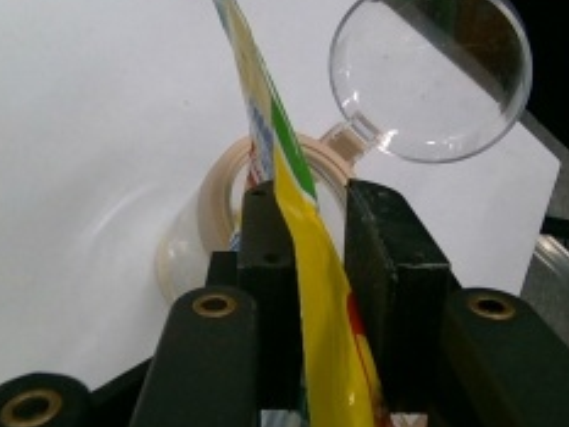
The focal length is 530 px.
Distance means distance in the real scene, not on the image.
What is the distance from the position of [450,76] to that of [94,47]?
21.5cm

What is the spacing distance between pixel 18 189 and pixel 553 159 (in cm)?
43.6

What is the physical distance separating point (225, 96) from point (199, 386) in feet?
1.009

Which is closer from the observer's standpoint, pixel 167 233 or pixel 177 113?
pixel 167 233

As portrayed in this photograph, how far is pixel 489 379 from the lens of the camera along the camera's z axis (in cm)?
6.2

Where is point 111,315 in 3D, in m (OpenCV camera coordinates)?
(-0.089, 0.053, 0.269)

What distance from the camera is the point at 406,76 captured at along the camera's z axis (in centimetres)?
22.4

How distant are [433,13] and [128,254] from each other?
190 millimetres

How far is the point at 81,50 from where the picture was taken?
12.39 inches

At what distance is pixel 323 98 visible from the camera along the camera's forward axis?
388 millimetres

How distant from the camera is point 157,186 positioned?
12.02 inches

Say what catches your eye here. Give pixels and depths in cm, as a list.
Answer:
- bag (323, 328): 8.4 cm

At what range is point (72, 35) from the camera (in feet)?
1.034

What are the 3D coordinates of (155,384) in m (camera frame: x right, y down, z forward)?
(-0.015, 0.020, 0.060)

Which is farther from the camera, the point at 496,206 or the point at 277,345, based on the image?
the point at 496,206

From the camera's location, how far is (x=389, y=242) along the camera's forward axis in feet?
0.278

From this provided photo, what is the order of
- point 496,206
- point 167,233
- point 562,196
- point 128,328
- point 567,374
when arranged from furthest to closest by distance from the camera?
point 562,196, point 496,206, point 167,233, point 128,328, point 567,374

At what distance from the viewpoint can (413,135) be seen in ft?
0.770
